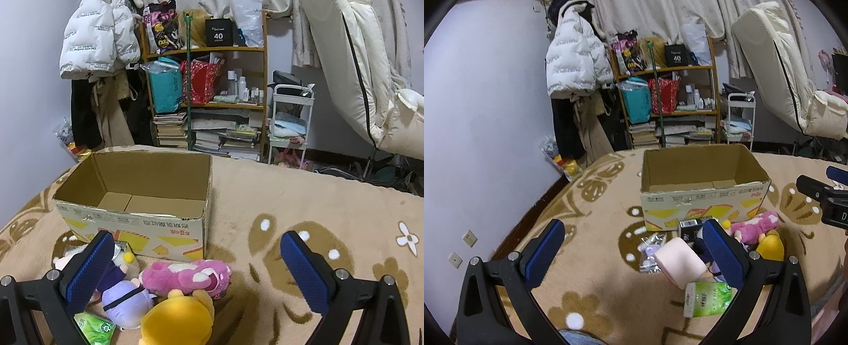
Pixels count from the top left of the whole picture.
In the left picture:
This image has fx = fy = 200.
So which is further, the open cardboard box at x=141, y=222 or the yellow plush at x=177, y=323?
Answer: The open cardboard box
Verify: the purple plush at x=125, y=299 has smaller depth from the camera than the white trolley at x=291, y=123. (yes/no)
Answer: Yes
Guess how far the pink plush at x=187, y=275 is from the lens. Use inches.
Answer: About 8.5 inches
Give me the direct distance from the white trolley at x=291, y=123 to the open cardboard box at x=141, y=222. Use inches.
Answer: About 37.1 inches
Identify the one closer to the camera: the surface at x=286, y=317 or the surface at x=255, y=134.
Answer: The surface at x=286, y=317
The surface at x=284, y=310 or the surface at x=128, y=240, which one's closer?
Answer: The surface at x=284, y=310
